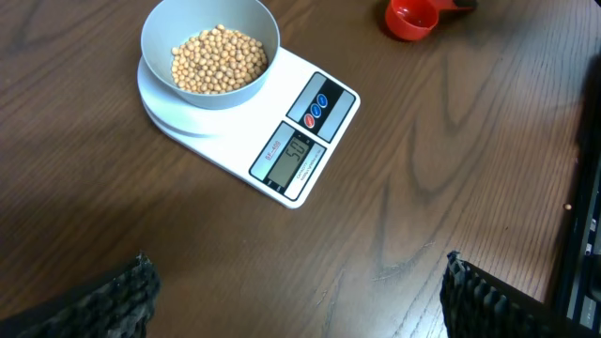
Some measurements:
Test item: indicate whether the bowl at (180, 18) is located left or right of the gripper.
Left
how much distance between gripper fingers and the scale at (269, 139)
(in cm)
22.8 cm
Estimate how much forward motion is left before the fingertips come level with the scoop at (406, 17). (in cm)
38.2 cm
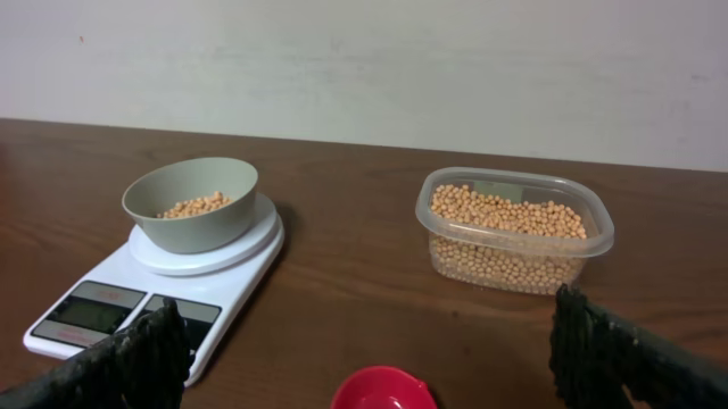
Test item: indicate whether the scale at (208, 278) is located left or right of the gripper.
Left
how much distance between gripper fingers and the bowl at (188, 180)
(in cm)
35.4 cm
Estimate how much forward motion is left before the fingertips come level with the scale at (208, 278). (in cm)
19.5 cm
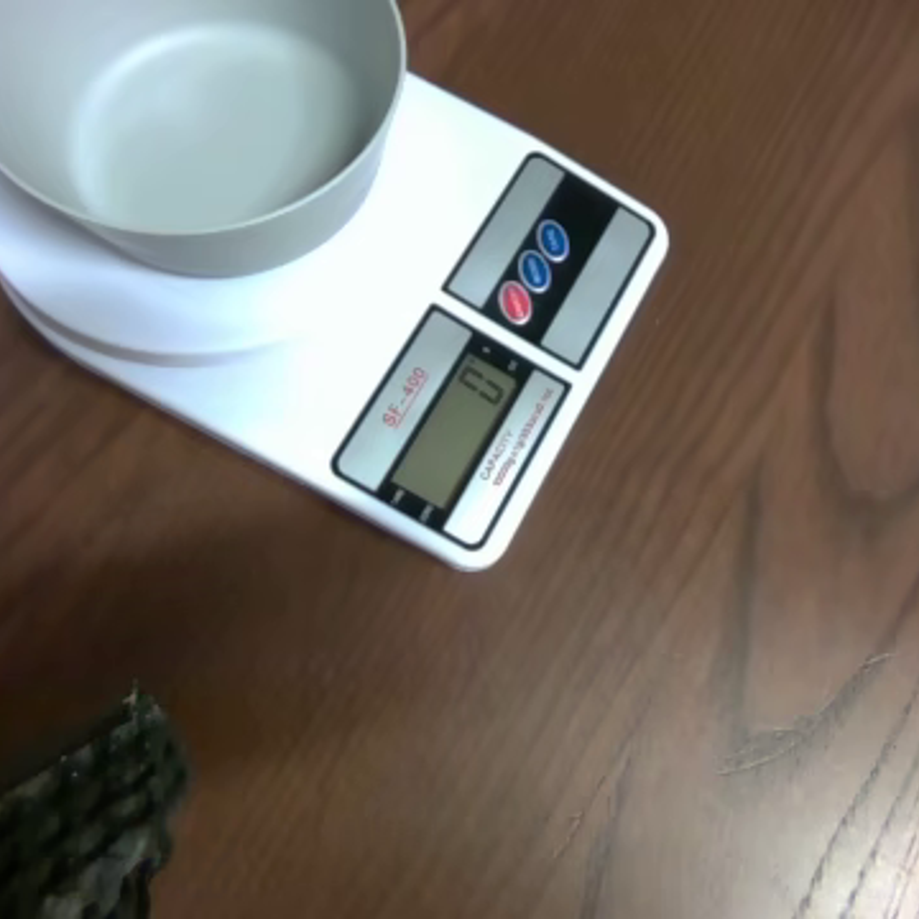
Test item: indicate whether the scale at (391, 366) is located left or right of the gripper.
Left
how much distance between gripper fingers and the display at (430, 473)
(in cm)
18.6 cm
Estimate how much forward motion is left before the fingertips come level with the scale at (391, 366). (in cm)
19.2 cm
